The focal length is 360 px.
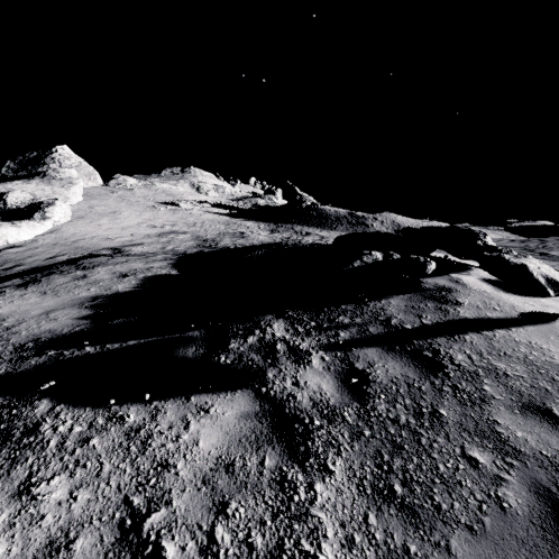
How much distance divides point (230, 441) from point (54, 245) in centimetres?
2202

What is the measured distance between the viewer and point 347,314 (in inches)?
236

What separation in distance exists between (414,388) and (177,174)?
64361 mm

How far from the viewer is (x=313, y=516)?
284 cm

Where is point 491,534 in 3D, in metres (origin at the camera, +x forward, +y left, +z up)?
(2.66, -1.60, -1.91)

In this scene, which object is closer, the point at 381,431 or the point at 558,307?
the point at 381,431

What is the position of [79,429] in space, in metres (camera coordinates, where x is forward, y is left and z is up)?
(3.44, 1.80, -1.35)

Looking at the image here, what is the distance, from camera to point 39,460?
3112 millimetres

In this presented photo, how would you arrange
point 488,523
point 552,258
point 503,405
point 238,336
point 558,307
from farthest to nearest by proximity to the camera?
point 552,258 > point 558,307 > point 238,336 > point 503,405 > point 488,523

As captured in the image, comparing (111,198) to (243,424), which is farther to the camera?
(111,198)

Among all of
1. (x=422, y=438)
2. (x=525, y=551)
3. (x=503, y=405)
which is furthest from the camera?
(x=503, y=405)

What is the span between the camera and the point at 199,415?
3.72m

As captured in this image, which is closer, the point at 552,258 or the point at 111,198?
the point at 552,258

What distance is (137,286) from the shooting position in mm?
8881

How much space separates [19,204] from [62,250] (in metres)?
16.6

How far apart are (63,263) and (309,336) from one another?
9674 mm

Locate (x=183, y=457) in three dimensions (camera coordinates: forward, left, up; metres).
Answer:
(3.25, 0.82, -1.54)

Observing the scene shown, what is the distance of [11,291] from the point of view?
8457mm

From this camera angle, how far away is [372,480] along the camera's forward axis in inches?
125

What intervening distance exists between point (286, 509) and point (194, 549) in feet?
2.33

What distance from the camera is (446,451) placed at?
337cm

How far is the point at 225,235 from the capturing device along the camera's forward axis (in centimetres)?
2971

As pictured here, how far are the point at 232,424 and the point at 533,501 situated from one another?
2.67 meters
